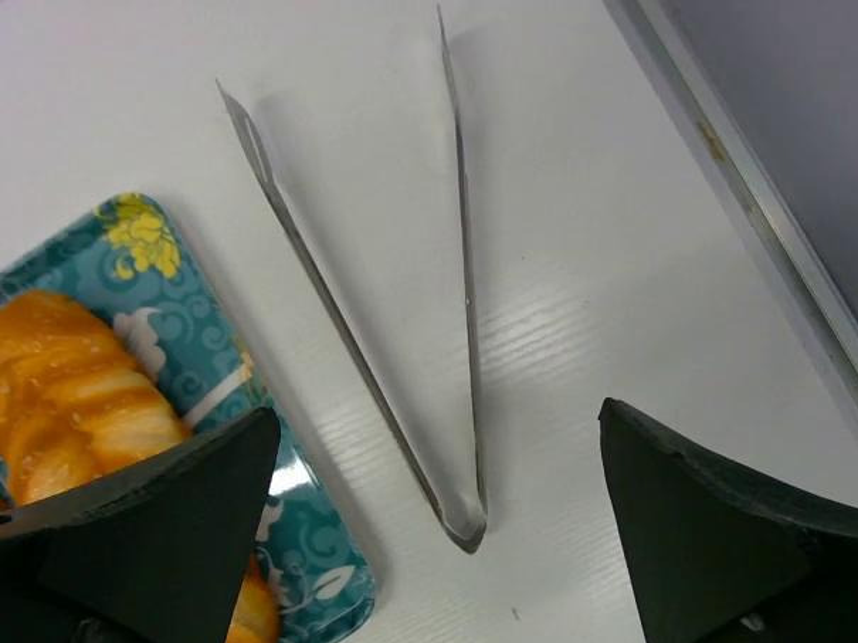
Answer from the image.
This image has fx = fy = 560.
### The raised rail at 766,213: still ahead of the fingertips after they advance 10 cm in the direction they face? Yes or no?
Yes

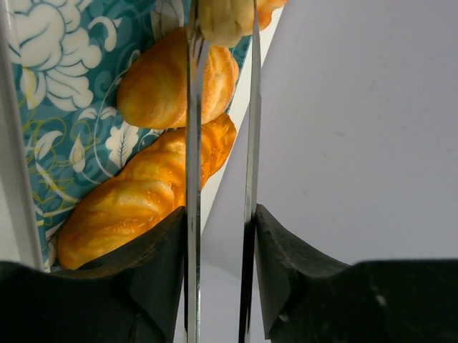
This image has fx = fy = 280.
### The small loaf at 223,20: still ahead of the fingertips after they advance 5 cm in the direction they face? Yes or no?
Yes

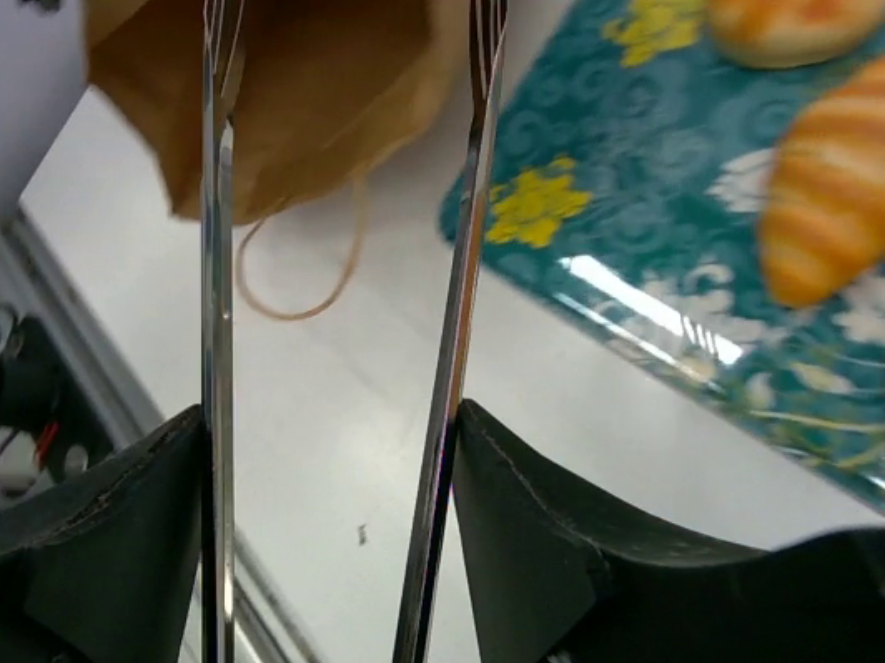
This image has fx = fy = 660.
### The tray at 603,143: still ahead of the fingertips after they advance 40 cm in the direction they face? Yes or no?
No

